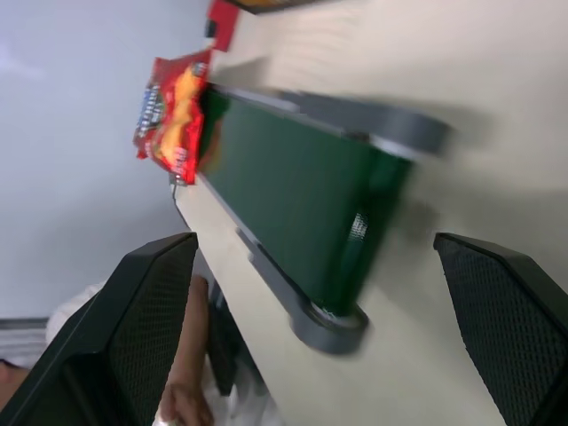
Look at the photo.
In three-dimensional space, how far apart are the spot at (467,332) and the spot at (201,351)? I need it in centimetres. 74.1 centimetres
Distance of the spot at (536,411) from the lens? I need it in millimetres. 63 millimetres
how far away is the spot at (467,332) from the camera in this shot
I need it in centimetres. 8.7 centimetres
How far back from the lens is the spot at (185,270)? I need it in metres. 0.094 metres
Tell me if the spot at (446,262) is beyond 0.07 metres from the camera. yes
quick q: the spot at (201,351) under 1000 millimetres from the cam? yes
